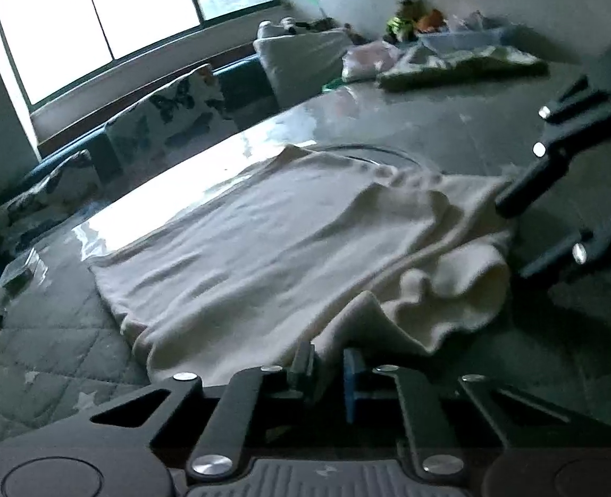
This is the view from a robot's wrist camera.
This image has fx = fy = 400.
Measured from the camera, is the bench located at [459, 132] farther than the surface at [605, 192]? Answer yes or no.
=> yes
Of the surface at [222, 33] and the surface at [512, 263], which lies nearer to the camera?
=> the surface at [512, 263]
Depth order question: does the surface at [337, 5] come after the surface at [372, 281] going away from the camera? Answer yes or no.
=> yes
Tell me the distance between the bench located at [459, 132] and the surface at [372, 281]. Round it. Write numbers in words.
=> twenty-eight centimetres
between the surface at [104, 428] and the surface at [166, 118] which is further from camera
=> the surface at [166, 118]
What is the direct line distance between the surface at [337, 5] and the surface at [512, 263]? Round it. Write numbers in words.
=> two hundred sixty-four centimetres
